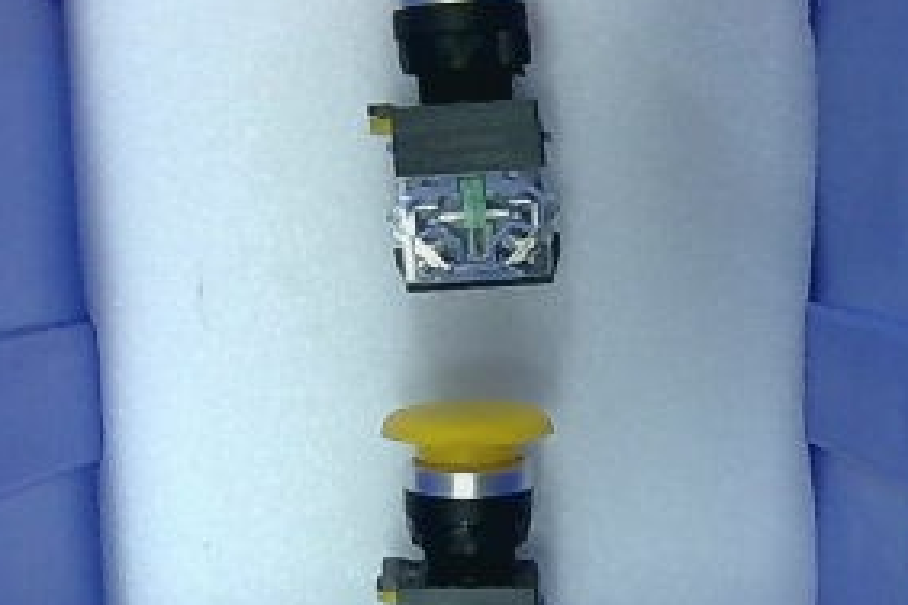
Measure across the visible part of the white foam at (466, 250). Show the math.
Real size: about 16.9 cm
Edge pixels: (87, 266), (805, 236)
Size in the image = sqrt((805 - 87)^2 + (266 - 236)^2) = 719 px
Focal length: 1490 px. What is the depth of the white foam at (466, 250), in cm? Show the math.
Distance from the camera = focal length * real size / size in the image = 1490 * 16.9 / 719 = 35.0 cm
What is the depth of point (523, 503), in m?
0.335
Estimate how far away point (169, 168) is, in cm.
34.9
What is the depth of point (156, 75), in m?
0.345
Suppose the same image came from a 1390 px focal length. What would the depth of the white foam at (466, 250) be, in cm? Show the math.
Distance from the camera = focal length * real size / size in the image = 1390 * 16.9 / 719 = 32.7 cm
